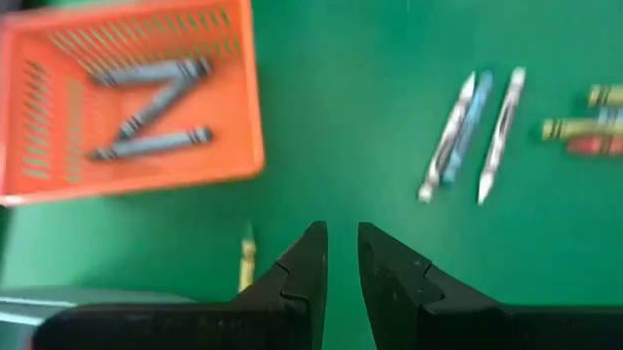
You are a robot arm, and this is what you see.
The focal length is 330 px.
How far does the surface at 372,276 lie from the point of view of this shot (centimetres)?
8.6 centimetres.

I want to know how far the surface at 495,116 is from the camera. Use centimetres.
22.3 centimetres.

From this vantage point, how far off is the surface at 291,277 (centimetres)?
6.7 centimetres.

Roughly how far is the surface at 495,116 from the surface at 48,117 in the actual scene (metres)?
0.299 metres.

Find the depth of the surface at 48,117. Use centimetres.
21.2 centimetres.

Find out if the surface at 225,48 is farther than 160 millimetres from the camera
Yep.

